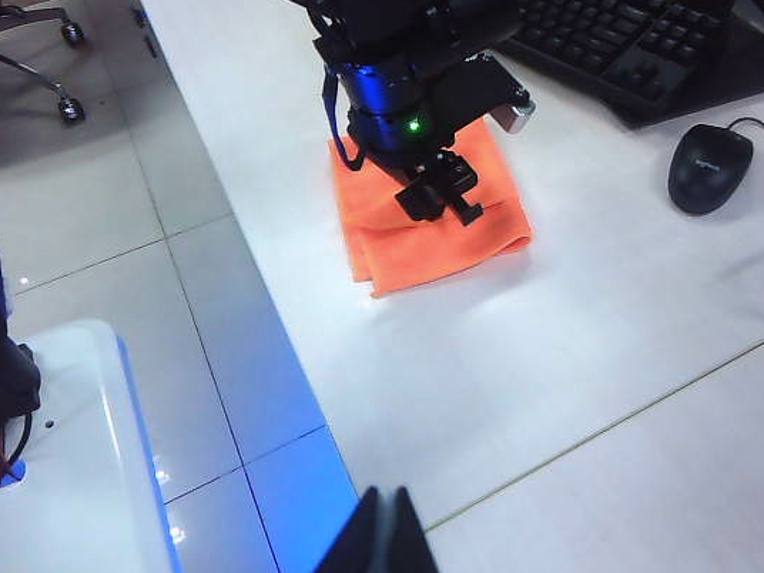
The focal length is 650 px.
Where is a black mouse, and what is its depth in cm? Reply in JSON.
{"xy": [711, 160], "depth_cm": 56.1}
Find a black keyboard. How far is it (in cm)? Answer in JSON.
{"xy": [616, 39], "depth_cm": 65.1}
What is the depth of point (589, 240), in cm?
55.3
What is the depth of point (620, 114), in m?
0.639
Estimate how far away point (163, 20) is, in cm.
76.9
